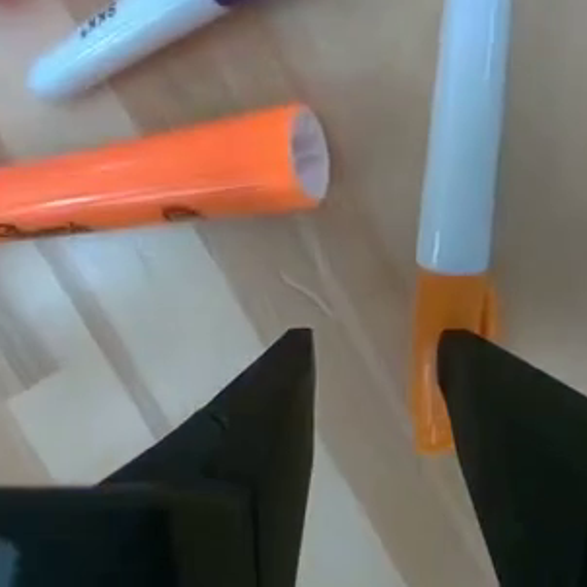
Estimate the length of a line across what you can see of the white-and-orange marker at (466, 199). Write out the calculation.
Physical size ≈ 1.1 cm
Edge pixels: (422, 198), (493, 201)
Size in the image = √((493 − 422)² + (201 − 198)²) = 71 px
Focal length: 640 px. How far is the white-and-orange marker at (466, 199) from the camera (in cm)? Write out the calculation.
Distance from the camera = focal length × physical size / size in the image = 640 × 1.1 / 71 = 9.9 cm
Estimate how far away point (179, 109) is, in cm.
11.2
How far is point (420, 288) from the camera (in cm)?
10.5
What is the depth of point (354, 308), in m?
0.111
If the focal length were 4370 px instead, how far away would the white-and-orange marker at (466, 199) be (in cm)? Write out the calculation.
Distance from the camera = focal length × physical size / size in the image = 4370 × 1.1 / 71 = 67.7 cm
